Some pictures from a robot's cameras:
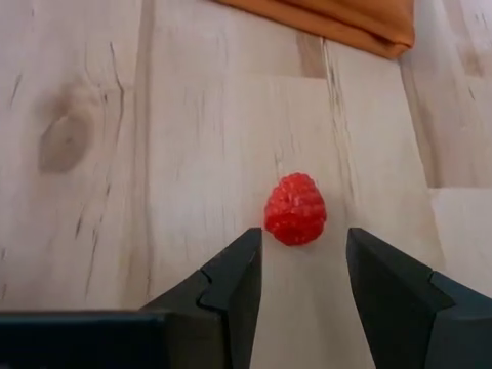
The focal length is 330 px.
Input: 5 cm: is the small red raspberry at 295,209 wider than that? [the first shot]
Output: No
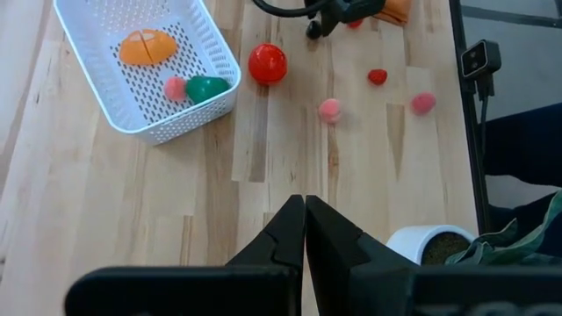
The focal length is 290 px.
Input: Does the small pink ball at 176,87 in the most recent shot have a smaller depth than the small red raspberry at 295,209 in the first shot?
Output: No
